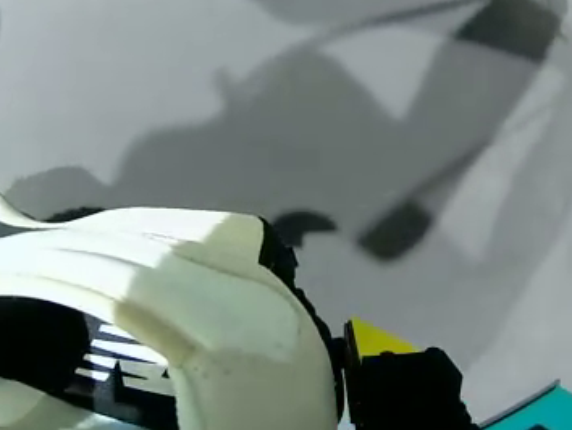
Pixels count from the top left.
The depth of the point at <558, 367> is 31.9 centimeters.
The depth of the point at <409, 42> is 28.1 centimeters.
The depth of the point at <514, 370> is 30.9 centimeters.
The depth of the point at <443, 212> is 29.0 centimeters.
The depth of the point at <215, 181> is 27.2 centimeters.
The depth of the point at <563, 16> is 30.1 centimeters.
